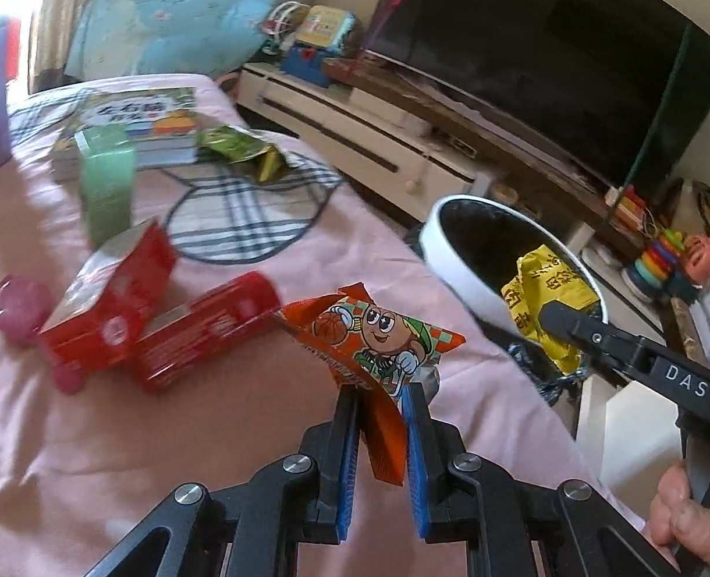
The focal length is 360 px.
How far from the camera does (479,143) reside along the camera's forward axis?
36.74 inches

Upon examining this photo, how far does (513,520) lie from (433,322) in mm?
186

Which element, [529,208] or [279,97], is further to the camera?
[279,97]

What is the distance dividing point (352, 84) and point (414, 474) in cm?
122.7

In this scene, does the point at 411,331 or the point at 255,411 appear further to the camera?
the point at 255,411

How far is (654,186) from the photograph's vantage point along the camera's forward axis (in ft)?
2.64

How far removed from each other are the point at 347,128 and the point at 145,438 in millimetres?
1169

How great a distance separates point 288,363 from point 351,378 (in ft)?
0.29

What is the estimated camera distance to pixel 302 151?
1.219 ft

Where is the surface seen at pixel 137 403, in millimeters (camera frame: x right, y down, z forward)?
(-109, 55, 149)

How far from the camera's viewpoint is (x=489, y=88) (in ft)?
3.26

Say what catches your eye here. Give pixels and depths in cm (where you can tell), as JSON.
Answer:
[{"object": "pink toy", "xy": [21, 307]}, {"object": "TV", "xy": [550, 50], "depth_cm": 80.6}, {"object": "red tube", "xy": [207, 333], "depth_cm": 16.8}, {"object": "green carton", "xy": [105, 184], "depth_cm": 16.3}, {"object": "pink bedspread", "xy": [56, 441]}, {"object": "orange snack wrapper", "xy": [376, 339], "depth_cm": 11.7}]

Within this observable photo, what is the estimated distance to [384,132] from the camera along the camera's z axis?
1.06 meters

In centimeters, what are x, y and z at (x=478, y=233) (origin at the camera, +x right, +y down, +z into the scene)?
(13.0, -5.9, 36.6)

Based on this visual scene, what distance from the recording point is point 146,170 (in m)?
0.28

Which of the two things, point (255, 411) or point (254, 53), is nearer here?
point (255, 411)

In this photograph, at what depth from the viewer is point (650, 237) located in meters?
0.81

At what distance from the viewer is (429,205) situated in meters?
1.09
